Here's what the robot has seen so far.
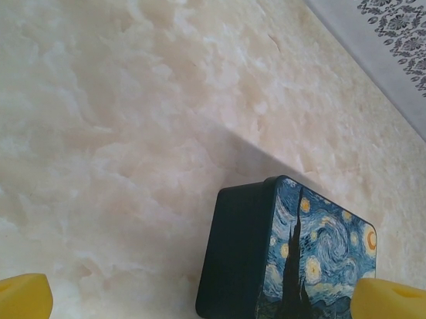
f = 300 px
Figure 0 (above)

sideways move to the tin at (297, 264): 77 mm right
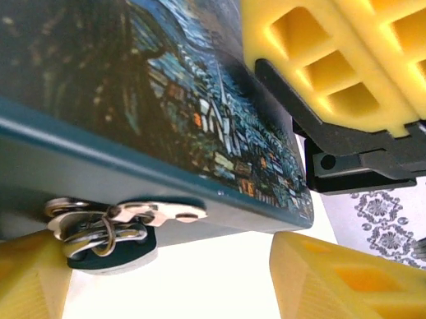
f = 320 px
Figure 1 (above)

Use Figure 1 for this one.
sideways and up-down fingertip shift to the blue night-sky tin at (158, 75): 3 mm left, then 55 mm up
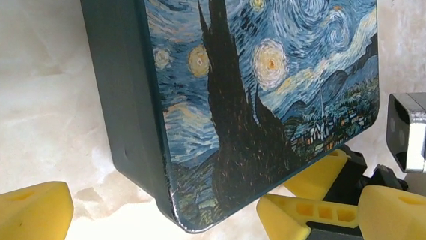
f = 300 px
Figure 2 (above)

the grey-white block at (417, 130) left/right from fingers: 119 mm right
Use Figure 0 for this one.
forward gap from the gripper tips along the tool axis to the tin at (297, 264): 121 mm
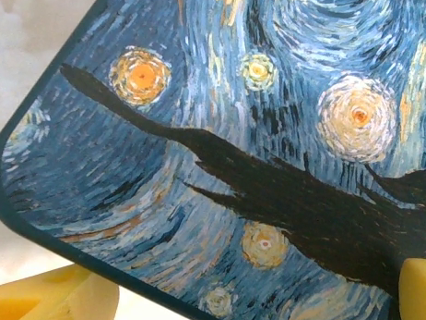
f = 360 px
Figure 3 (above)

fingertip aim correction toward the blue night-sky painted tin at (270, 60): 3 mm right, then 53 mm up
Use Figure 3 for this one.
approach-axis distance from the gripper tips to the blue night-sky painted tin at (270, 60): 16 mm
